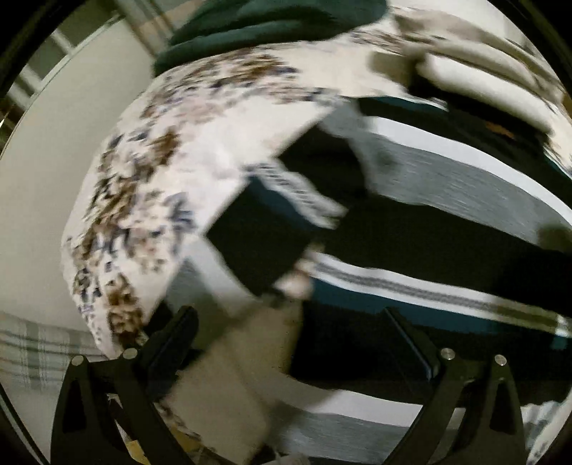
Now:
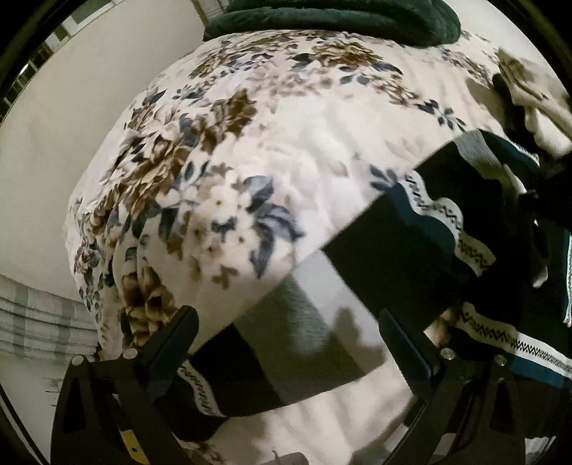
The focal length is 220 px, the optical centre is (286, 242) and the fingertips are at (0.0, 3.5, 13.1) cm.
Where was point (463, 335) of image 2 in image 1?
[324, 284]
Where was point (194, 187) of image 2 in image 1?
[140, 210]
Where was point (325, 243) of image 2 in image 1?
[208, 229]
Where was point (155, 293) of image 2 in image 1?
[125, 291]
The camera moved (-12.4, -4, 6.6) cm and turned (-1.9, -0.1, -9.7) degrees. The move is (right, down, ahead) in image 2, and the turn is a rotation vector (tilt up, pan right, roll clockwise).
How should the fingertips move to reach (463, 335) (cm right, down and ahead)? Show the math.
Same point in image 1: (324, 284)
Lens distortion: too large to triangulate
Depth by eye ≈ 12.0 cm
Right of the camera ≈ 14.1 cm
Down from the camera ≈ 7.4 cm
Offset = (right, down, depth) − fingertips = (14.1, 7.4, 12.0) − (0.0, 3.5, 13.1) = (14.1, 3.9, -1.1) cm
Would closing now pinch that exact spot? no
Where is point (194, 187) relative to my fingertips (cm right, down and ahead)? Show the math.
Same point in image 1: (140, 210)
Lens distortion: too large to triangulate
Depth by eye ≈ 24.6 cm
Right of the camera ≈ -11.2 cm
Down from the camera ≈ -6.7 cm
Offset = (right, down, depth) − fingertips = (-11.2, -6.7, 24.6) − (0.0, 3.5, 13.1) = (-11.2, -10.2, 11.5) cm
Would closing now pinch that exact spot? no
